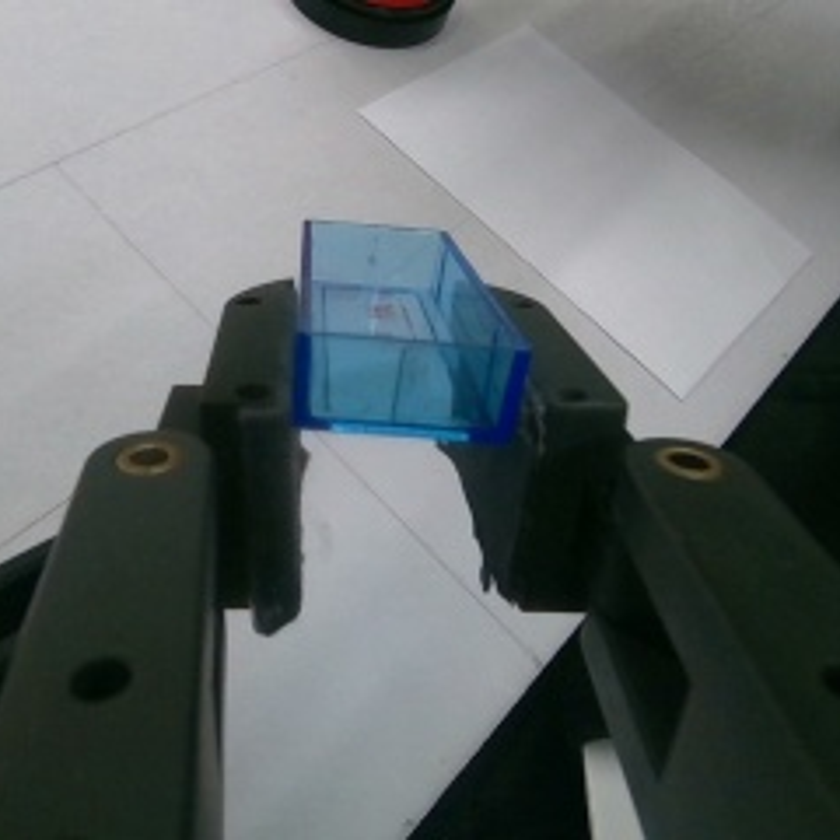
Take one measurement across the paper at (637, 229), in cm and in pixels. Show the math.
Real span ≈ 14.8 cm
Endpoints: (453, 64), (748, 328)
Span in the image = √((748 - 453)² + (328 - 64)²) = 396 px
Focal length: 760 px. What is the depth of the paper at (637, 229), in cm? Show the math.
Distance = focal length · real span / span in the image = 760 · 14.8 / 396 = 28.4 cm
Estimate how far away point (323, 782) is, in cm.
16.5
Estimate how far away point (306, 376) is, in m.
0.092
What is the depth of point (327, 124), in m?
0.265
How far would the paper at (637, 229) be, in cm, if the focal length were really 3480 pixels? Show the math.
Distance = focal length · real span / span in the image = 3480 · 14.8 / 396 = 130.1 cm
